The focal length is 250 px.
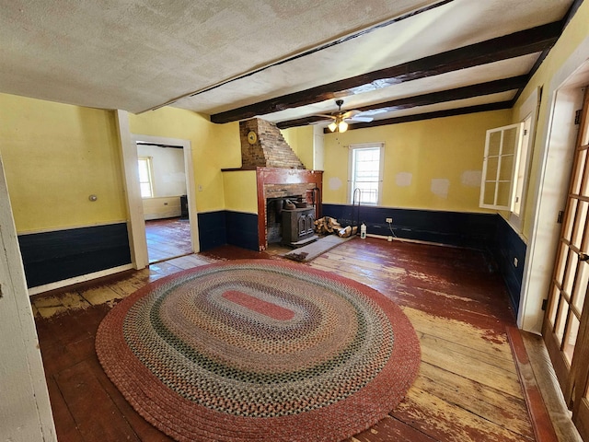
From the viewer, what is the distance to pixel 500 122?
424 cm

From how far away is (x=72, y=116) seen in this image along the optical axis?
3188 millimetres

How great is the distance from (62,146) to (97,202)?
0.79 metres

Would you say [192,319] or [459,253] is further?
[459,253]

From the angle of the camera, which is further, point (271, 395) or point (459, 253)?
point (459, 253)

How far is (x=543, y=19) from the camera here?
6.31ft

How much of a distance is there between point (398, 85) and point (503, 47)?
1308 millimetres

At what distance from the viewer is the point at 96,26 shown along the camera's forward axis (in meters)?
1.64

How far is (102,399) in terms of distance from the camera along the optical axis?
1.59 meters

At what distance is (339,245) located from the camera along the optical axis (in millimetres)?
4977

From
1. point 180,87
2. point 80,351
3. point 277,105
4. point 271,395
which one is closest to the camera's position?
point 271,395

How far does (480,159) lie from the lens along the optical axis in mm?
4441

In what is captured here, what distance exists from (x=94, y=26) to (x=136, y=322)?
239 centimetres

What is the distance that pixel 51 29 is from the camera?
1.65 metres

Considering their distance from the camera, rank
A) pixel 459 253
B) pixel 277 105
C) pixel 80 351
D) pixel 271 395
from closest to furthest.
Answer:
pixel 271 395
pixel 80 351
pixel 277 105
pixel 459 253

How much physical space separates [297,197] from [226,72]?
137 inches

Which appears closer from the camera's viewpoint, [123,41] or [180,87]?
[123,41]

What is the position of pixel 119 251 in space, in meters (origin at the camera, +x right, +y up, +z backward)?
(-2.68, -0.47, -3.74)

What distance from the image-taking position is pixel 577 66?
1.57 m

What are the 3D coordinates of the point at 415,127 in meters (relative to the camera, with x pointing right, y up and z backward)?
(2.45, 1.89, -4.96)

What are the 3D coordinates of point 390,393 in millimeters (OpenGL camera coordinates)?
(625, -1121, -1593)

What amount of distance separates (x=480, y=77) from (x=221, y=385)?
14.3 ft

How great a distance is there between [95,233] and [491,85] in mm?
5794
